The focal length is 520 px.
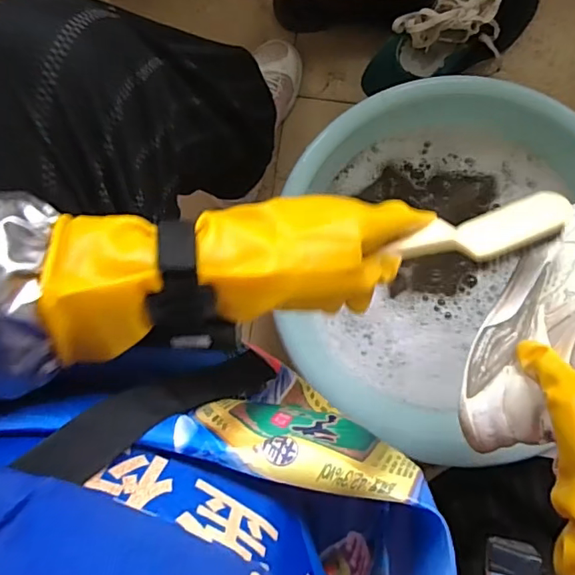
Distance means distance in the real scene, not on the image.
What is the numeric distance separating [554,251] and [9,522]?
16.65 inches

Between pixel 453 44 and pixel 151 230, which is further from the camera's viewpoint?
pixel 453 44

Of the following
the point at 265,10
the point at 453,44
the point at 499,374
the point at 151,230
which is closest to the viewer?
the point at 151,230

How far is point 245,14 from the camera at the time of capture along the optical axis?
2.458ft

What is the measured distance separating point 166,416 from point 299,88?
22.77 inches

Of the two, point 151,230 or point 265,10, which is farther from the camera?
point 265,10

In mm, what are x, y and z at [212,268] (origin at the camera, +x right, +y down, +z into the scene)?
(-40, -13, 287)

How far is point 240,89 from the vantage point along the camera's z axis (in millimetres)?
558

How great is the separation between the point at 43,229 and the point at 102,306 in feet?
0.169

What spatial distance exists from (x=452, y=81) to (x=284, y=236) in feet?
1.301

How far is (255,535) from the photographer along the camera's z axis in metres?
0.285

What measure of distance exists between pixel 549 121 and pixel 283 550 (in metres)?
0.527

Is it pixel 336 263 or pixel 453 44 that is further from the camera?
pixel 453 44

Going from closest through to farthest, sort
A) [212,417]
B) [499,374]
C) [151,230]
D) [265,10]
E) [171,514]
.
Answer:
[171,514] → [151,230] → [212,417] → [499,374] → [265,10]

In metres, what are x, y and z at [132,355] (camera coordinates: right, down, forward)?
(-0.109, 0.044, 0.384)

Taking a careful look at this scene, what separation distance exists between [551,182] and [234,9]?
1.716ft

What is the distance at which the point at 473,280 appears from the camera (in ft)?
2.217

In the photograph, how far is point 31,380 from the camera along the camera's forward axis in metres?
0.284

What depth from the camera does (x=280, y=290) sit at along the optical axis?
303 millimetres

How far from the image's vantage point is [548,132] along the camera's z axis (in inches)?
23.39

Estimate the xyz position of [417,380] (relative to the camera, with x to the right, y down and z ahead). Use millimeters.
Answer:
(167, 112, 680)

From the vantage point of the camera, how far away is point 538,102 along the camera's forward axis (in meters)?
0.562

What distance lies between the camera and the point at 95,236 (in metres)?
0.278
